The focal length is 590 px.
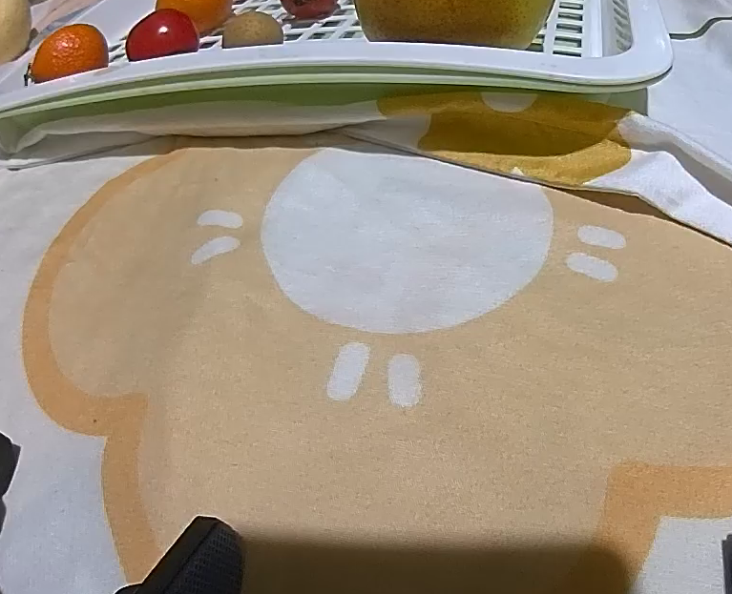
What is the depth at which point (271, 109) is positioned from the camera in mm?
198

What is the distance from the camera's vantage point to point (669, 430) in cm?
11.5

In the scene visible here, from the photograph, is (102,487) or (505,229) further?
(505,229)

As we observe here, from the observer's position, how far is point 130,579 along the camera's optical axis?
112mm

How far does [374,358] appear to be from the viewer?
14.1 centimetres

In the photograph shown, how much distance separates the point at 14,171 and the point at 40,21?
11.14 inches

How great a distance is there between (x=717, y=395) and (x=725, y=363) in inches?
0.41

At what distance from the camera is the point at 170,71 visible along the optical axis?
18.6 cm

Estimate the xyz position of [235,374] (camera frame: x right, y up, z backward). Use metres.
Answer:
(-0.033, -0.019, -0.144)

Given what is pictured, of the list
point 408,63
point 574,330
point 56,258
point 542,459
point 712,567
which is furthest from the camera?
point 56,258

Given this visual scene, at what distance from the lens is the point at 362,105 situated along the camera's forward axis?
7.44 inches

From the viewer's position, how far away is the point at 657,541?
9.9cm

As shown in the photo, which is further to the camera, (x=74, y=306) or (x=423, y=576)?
(x=74, y=306)

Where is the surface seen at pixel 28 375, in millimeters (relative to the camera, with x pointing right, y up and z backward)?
(-106, -21, -159)

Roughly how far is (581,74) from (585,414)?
0.10 metres

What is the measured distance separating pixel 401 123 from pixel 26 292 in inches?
5.71

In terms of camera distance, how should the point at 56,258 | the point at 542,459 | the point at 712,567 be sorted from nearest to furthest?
the point at 712,567 → the point at 542,459 → the point at 56,258

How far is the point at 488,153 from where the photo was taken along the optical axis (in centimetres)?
18.5

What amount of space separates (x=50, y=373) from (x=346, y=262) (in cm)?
9.6

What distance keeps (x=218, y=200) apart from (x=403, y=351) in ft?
0.30

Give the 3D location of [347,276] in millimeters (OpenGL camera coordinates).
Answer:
(-5, 6, -161)

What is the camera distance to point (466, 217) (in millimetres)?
169

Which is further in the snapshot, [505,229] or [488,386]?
[505,229]
